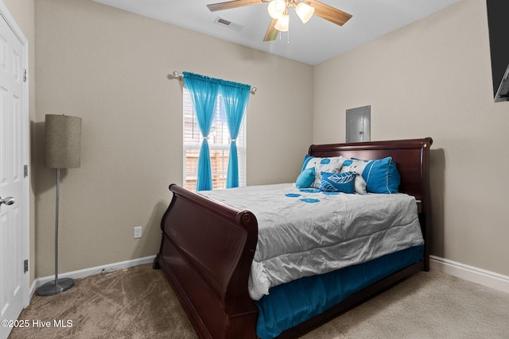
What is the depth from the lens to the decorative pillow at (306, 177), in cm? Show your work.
Opposite edges: (305, 168), (305, 188)
Actual span parallel to the image plane ≈ 22.9 cm
Apparent span = 188 - 168 = 20 px
Focal length ≈ 260 px
Distance = focal length * actual span / apparent span = 260 * 22.9 / 20 = 297.7 cm
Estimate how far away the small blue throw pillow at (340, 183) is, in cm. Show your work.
Opposite edges: (320, 180), (354, 182)
Actual span parallel to the image plane ≈ 36.1 cm
Apparent span = sqrt((354 - 320)^2 + (182 - 180)^2) = 34 px
Distance = focal length * actual span / apparent span = 260 * 36.1 / 34 = 276.1 cm
